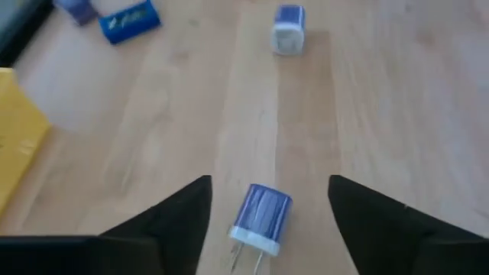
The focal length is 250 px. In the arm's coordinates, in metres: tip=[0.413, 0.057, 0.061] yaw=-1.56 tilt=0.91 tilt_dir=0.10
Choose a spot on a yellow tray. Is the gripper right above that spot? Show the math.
Yellow tray: at (24, 123)
Where the gripper would land: (271, 205)
Error right in the image ≈ -0.192 m
Error up in the image ≈ 0.072 m
Image right, in the arm's axes = (cos(yaw), sin(yaw)) = (cos(-1.56), sin(-1.56)) = (0.011, -1.000)
Image up, in the arm's axes = (-sin(yaw), cos(yaw)) = (1.000, 0.011)
Move = error right · image right + error up · image up = -0.192 · (0.011, -1.000) + 0.072 · (1.000, 0.011) = (0.070, 0.193) m
New position = tip + move = (0.413, 0.057) + (0.070, 0.193) = (0.483, 0.250) m
Length of the move = √(0.070² + 0.193²) = 0.205 m
Lined up (within 0.02 m)? 0.205 ≥ 0.02, so no
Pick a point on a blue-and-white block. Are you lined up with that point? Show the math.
Blue-and-white block: at (289, 25)
Where the gripper would land: (271, 205)
Error right in the image ≈ 0.023 m
Error up in the image ≈ 0.151 m
Image right, in the arm's axes = (cos(yaw), sin(yaw)) = (cos(-1.56), sin(-1.56)) = (0.011, -1.000)
Image up, in the arm's axes = (-sin(yaw), cos(yaw)) = (1.000, 0.011)
Move = error right · image right + error up · image up = 0.023 · (0.011, -1.000) + 0.151 · (1.000, 0.011) = (0.151, -0.021) m
New position = tip + move = (0.413, 0.057) + (0.151, -0.021) = (0.564, 0.036) m
Length of the move = √(0.151² + (-0.021)²) = 0.152 m
Lined up (within 0.02 m)? 0.152 ≥ 0.02, so no
